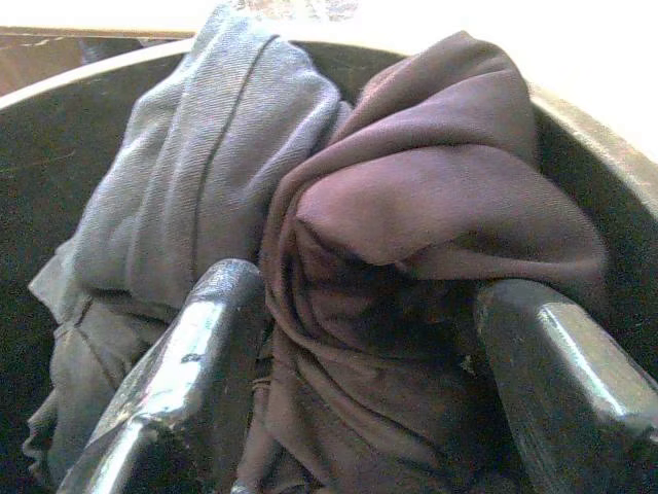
1. Report the depth value at the dark purplish-brown garment at pixel (431,216). Use cm. Roughly is fine.
8 cm
2. The grey garment at pixel (195,175): more than 25 cm from the lens or not? Write 1 for yes and 0 for no.
0
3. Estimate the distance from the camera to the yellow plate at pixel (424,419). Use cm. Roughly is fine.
This image doesn't seem to have a yellow plate in it.
4. How far away does pixel (251,130) sit from the point where this was shot, in cm? Roughly is fine.
12 cm
5. Find the depth of pixel (524,307). Use cm. Roughly is fine.
8 cm
